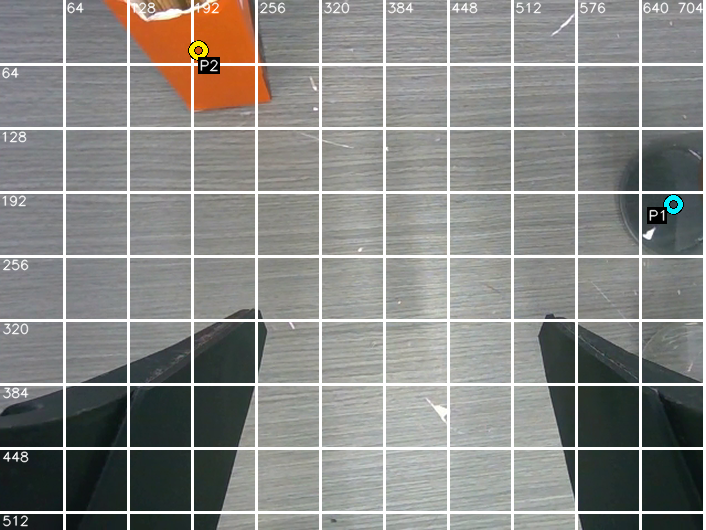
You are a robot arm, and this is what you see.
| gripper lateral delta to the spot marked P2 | 101 mm to the left |
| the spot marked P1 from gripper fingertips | 290 mm |
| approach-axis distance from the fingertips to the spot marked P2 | 153 mm |
